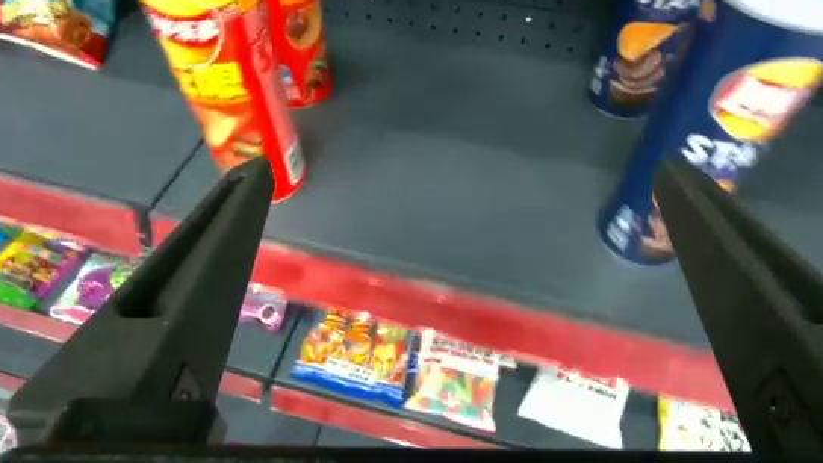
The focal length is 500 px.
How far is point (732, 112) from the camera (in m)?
0.229
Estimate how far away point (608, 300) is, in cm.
34.5
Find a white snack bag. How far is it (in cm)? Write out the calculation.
Position in the image: (572, 403)
Opposite edges: (529, 389), (621, 415)
Span in the image = sqrt((621 - 529)**2 + (415 - 389)**2) = 96 px
Real span ~ 12.9 cm
Distance from the camera = focal length * real span / span in the image = 500 * 12.9 / 96 = 67.2 cm
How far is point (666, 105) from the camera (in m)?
0.260
